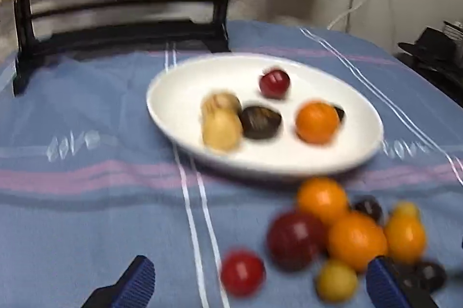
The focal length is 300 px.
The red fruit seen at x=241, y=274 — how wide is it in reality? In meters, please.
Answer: about 0.03 meters
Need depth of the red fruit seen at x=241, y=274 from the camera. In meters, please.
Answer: about 0.16 meters
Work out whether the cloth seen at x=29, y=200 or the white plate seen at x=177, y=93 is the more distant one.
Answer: the white plate
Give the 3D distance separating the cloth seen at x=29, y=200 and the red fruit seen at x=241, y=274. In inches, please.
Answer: about 7 inches
